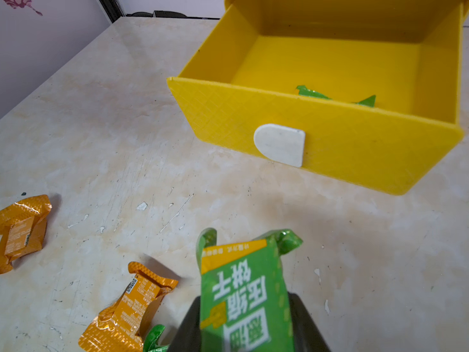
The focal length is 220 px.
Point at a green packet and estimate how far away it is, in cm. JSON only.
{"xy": [246, 322], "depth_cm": 7.4}
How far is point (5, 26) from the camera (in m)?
0.464
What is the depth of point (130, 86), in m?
0.427
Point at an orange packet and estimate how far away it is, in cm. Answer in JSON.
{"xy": [20, 221], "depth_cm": 27.8}
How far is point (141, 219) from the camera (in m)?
0.273
